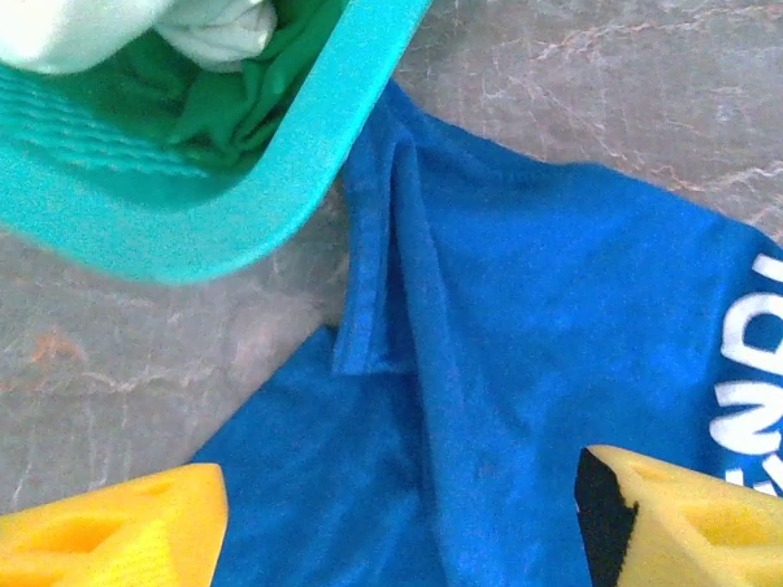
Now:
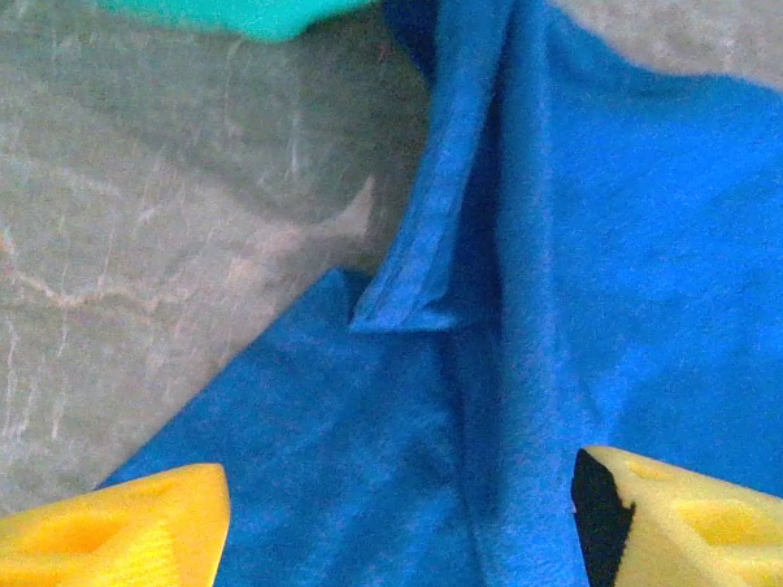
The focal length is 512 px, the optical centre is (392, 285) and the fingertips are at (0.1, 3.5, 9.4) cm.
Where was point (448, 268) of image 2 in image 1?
[386, 334]
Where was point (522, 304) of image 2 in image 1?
[431, 357]
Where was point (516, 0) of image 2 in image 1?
[394, 159]
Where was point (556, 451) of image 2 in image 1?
[467, 460]
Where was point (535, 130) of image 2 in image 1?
[420, 245]
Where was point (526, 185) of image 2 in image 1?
[419, 281]
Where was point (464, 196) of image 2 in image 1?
[386, 288]
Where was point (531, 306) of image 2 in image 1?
[437, 357]
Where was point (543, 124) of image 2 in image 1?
[426, 239]
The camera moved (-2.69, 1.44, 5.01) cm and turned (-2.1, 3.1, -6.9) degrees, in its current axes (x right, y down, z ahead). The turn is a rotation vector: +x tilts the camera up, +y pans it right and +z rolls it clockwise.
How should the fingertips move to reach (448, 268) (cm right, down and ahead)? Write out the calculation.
In image 1: (386, 334)
Lens distortion: small
Without the rotation = (386, 334) rotated by (2.1, -3.1, 6.9) degrees = (354, 313)
Disparity in x = 354 − 448 = -94 px
Pixels from centre = 354 − 392 = -38 px
Depth = (focal length × move right − pixels from centre × move ahead) ÷ disparity = (512 × (-2.69) − (-38) × 5.01) ÷ (-94) = (-1377.28 − (-190.38)) ÷ (-94) = -1186.9 ÷ (-94) = 12.6 cm
Right of the camera = (x − centre x) × depth ÷ focal length = (448 − 392) × 12.6 ÷ 512 = 1.4 cm
Down from the camera = (y − centre y) × depth ÷ focal length = (268 − 285) × 12.6 ÷ 512 = -0.4 cm
Offset = (right, down, depth) − fingertips = (1.4, -0.4, 12.6) − (0.1, 3.5, 9.4) = (1.3, -3.9, 3.2) cm
Would the fingertips close on that exact spot? no
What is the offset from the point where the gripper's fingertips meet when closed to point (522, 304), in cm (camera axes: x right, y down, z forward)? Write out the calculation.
In image 1: (431, 357)
Lens distortion: small
Without the rotation = (431, 357) rotated by (2.1, -3.1, 6.9) degrees = (395, 340)
Disparity in x = 395 − 522 = -127 px
Pixels from centre = 395 − 392 = 3 px
Depth = (focal length × move right − pixels from centre × move ahead) ÷ disparity = (512 × (-2.69) − 3 × 5.01) ÷ (-127) = (-1377.28 − 15.03) ÷ (-127) = -1392.31 ÷ (-127) = 11.0 cm
Right of the camera = (x − centre x) × depth ÷ focal length = (522 − 392) × 11.0 ÷ 512 = 2.8 cm
Down from the camera = (y − centre y) × depth ÷ focal length = (304 − 285) × 11.0 ÷ 512 = 0.4 cm
Offset = (right, down, depth) − fingertips = (2.8, 0.4, 11.0) − (0.1, 3.5, 9.4) = (2.7, -3.1, 1.6) cm
Would the fingertips close on that exact spot? no
